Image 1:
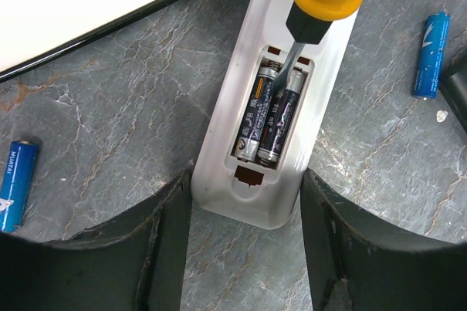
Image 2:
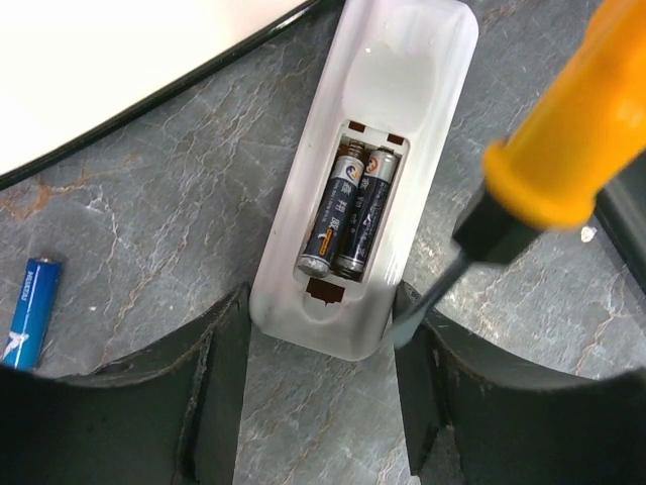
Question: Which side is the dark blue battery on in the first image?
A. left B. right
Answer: B

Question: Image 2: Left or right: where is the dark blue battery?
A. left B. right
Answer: A

